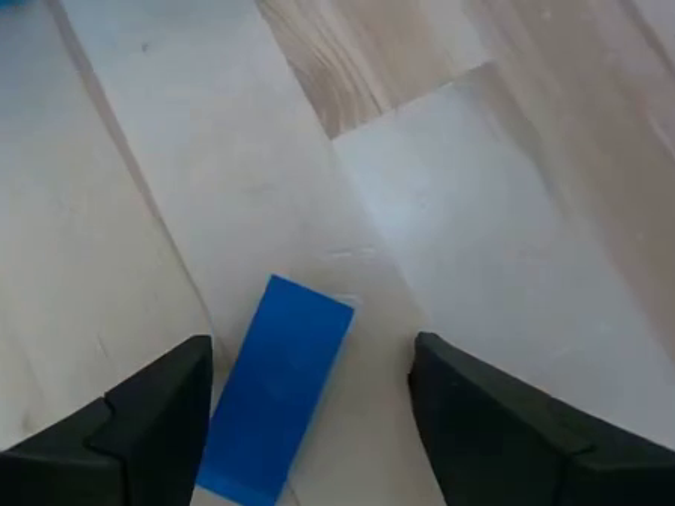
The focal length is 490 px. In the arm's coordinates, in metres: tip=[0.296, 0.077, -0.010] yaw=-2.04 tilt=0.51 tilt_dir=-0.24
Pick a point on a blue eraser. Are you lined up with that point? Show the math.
Blue eraser: pixel (300, 321)
Going straight down, the gripper lands at: (316, 357)
Error right in the image ≈ -0.003 m
Error up in the image ≈ 0.008 m
Image right, in the arm's axes = (cos(yaw), sin(yaw)) = (cos(-2.04), sin(-2.04)) = (-0.452, -0.892)
Image up, in the arm's axes = (-sin(yaw), cos(yaw)) = (0.892, -0.452)
Move = error right × image right + error up × image up = -0.003 × (-0.452, -0.892) + 0.008 × (0.892, -0.452) = (0.008, -0.001) m
New position = tip + move = (0.296, 0.077) + (0.008, -0.001) = (0.304, 0.076) m
Distance to move = √(0.008² + (-0.001)²) = 0.008 m
Lined up (within 0.02 m)? 0.008 < 0.02, so yes
